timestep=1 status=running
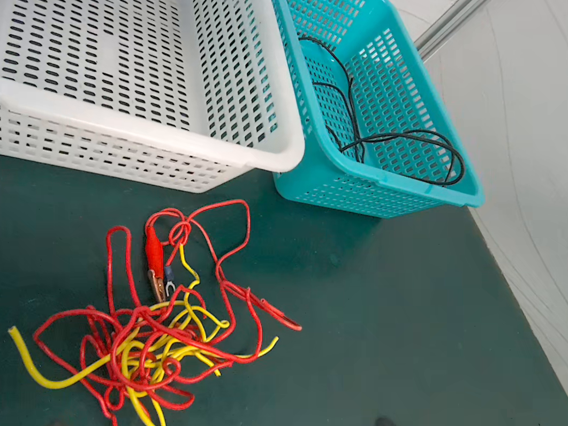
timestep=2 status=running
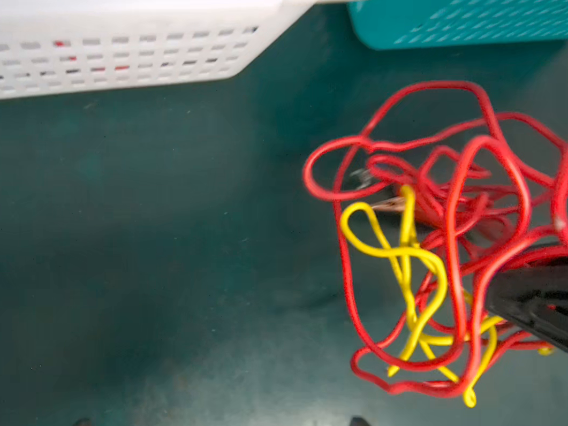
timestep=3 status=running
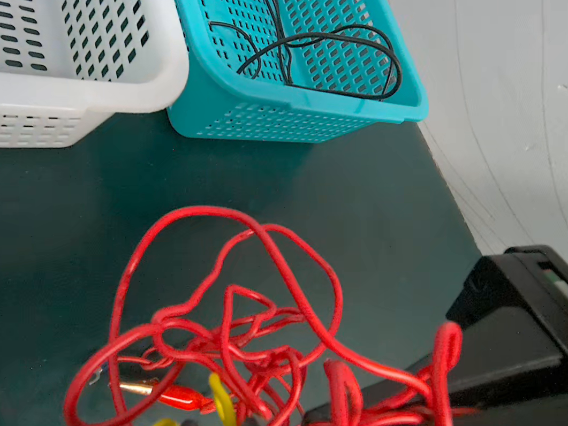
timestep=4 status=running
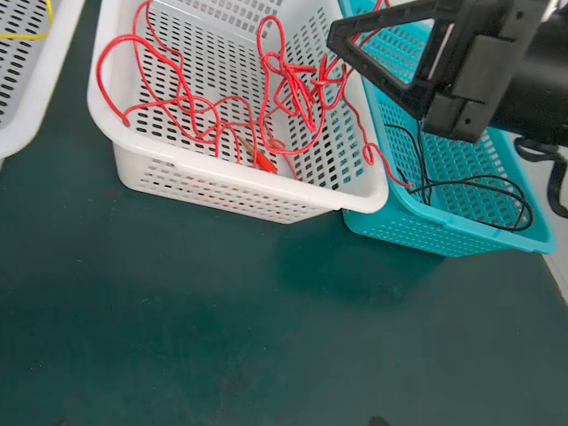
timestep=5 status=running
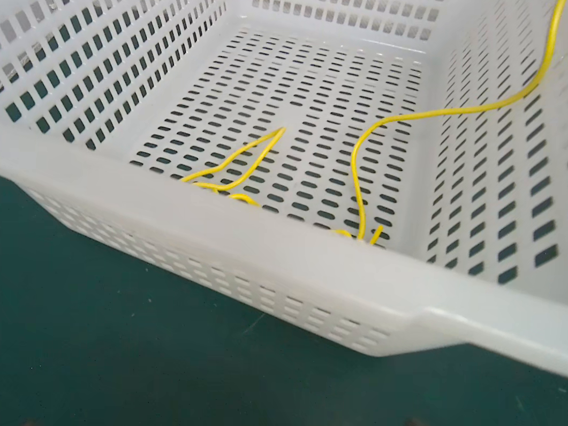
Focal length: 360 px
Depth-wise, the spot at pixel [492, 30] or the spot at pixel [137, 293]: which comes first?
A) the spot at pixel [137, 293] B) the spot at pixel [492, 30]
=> A
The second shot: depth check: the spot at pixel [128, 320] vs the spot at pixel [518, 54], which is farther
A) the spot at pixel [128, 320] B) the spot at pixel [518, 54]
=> B
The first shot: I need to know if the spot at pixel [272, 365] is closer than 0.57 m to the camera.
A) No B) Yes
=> B
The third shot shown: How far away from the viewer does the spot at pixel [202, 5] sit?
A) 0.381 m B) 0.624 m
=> A
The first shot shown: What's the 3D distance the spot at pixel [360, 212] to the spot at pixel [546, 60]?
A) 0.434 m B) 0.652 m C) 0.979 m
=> A
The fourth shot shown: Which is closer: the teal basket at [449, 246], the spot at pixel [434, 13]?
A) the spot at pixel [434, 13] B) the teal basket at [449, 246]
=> A
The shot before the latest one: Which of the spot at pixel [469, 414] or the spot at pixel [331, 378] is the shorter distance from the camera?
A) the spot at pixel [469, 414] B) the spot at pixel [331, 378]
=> B
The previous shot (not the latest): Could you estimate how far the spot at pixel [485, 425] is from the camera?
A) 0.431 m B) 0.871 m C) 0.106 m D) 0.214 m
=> A
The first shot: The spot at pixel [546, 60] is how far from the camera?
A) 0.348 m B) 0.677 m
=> B
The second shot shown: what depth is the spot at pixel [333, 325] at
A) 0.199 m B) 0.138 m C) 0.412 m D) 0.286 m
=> A
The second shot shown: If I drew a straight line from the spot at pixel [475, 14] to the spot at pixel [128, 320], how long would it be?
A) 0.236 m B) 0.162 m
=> A
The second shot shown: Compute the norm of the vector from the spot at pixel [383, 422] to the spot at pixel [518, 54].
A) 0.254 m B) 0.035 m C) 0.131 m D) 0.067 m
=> A
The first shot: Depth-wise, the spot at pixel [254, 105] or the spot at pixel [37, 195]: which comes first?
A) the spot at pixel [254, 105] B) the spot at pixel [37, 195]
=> B
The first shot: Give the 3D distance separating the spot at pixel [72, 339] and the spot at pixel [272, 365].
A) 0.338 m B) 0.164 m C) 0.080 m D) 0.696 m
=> B
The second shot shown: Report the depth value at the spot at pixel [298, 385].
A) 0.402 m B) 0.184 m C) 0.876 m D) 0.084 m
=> B
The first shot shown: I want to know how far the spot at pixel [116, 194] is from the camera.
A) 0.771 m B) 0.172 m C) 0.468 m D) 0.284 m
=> D
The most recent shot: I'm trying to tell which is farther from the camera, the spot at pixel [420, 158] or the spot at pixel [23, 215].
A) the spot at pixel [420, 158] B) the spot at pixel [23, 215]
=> A
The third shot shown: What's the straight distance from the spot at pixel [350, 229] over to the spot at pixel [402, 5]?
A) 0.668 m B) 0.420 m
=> B
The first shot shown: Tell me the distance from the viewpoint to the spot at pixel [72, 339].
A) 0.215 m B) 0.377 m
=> A
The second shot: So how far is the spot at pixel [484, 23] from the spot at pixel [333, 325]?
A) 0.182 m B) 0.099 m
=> A
